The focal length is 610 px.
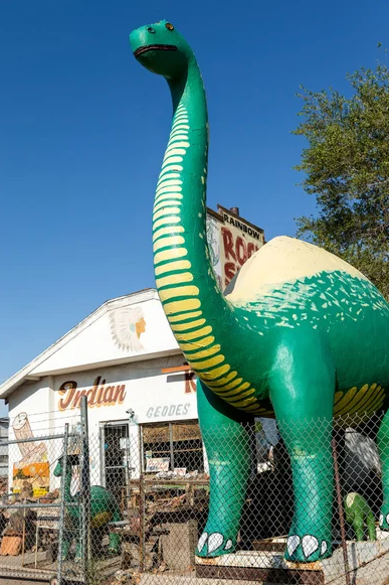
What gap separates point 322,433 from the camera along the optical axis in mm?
4959

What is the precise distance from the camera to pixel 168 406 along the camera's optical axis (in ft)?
47.3

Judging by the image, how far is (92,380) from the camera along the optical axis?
52.0 ft

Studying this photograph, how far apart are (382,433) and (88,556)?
10.9 feet

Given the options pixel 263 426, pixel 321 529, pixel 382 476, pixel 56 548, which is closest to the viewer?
pixel 321 529

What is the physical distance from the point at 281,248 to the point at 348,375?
1378mm

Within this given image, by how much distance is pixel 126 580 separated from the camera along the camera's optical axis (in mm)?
6244

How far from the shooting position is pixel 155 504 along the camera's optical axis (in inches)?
415

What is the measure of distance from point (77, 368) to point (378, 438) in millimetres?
10479

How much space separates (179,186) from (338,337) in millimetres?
2004

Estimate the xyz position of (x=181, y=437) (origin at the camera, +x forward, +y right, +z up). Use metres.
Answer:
(14.59, -0.31, -3.43)

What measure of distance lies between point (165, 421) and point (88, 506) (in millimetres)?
8107

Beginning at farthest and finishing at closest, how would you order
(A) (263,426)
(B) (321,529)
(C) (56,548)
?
(A) (263,426), (C) (56,548), (B) (321,529)

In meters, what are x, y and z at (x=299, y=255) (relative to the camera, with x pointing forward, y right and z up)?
(6.01, 1.02, 0.36)

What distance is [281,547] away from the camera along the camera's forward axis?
5.71 meters

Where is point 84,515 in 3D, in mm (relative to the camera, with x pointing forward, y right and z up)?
(6430, -1144, -2320)

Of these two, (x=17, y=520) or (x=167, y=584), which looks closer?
(x=167, y=584)

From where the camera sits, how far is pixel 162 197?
502 cm

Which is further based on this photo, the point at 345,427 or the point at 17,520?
the point at 17,520

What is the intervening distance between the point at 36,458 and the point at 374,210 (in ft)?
36.0

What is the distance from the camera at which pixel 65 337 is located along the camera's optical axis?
15.7 metres

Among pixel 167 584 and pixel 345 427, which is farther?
pixel 345 427

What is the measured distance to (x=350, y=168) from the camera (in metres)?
15.2
